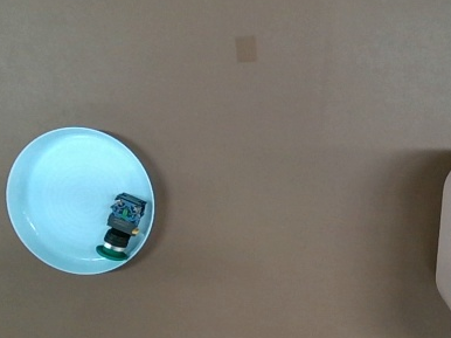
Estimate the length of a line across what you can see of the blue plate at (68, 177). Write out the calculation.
Real size ~ 18.4 cm
Edge pixels: (80, 128), (80, 274)
Size in pixels = 274 - 128 = 146 px
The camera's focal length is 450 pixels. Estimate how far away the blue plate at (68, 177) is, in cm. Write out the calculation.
Depth = focal length * real size / size in pixels = 450 * 18.4 / 146 = 56.7 cm
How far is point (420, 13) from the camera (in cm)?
52.4
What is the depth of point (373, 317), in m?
0.593
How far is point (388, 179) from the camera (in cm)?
56.0
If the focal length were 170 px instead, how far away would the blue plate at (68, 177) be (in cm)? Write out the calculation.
Depth = focal length * real size / size in pixels = 170 * 18.4 / 146 = 21.4 cm
